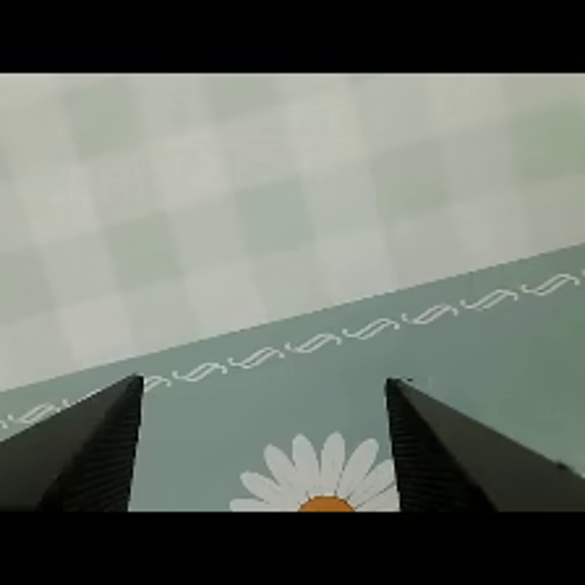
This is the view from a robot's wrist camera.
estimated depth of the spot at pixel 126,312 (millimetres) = 363
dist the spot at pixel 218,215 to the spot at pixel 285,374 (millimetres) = 100
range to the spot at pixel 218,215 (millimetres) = 353
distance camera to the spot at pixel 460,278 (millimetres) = 355
